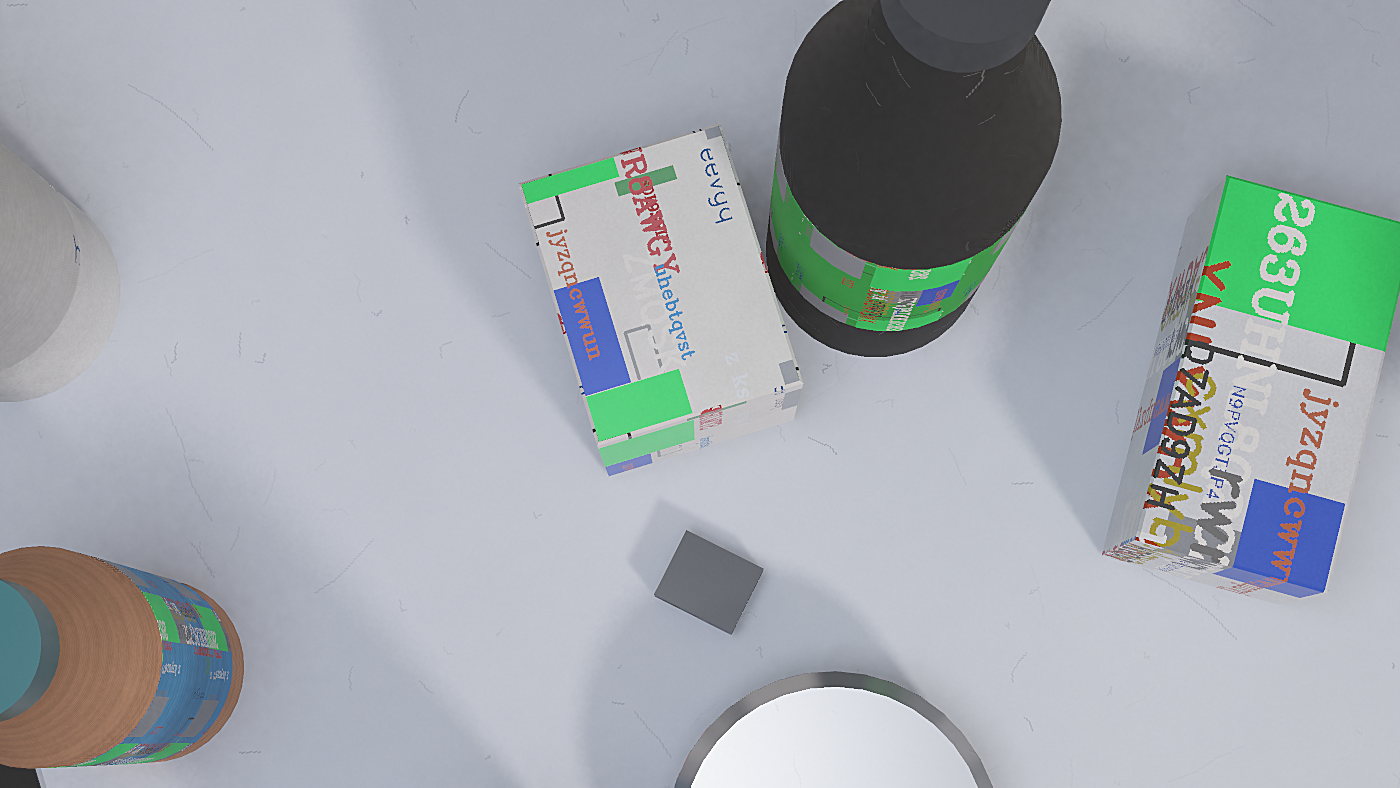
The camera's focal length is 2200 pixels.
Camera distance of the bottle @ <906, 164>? about 44.2 cm
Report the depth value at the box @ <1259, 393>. about 55.3 cm
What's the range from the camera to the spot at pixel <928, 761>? about 55.3 cm
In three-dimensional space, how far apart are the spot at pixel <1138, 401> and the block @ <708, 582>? about 12.8 cm
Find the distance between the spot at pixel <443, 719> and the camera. about 58.9 cm
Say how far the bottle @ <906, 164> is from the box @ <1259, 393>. about 15.6 cm
